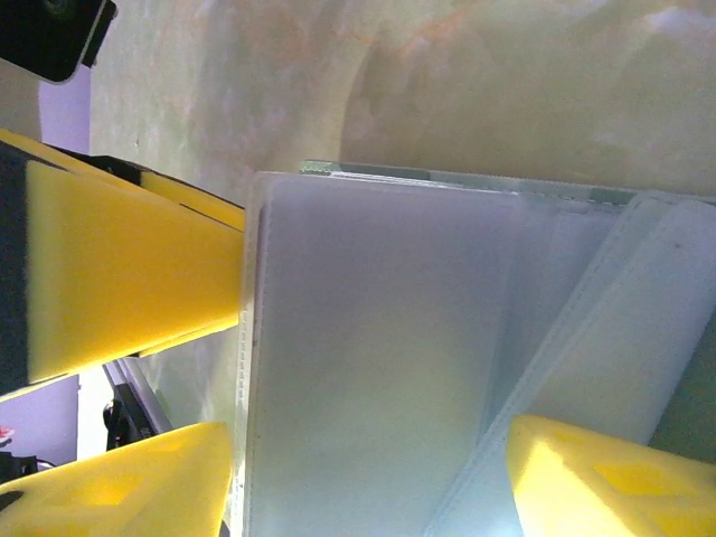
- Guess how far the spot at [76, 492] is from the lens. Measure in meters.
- Maybe 0.067 m.
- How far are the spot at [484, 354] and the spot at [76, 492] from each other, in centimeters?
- 7.3 cm
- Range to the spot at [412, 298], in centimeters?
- 8.0 cm, roughly.
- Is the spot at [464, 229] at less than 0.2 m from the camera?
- yes
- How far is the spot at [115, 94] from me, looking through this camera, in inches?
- It's about 15.1 in away.
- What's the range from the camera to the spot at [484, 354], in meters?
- 0.086 m.
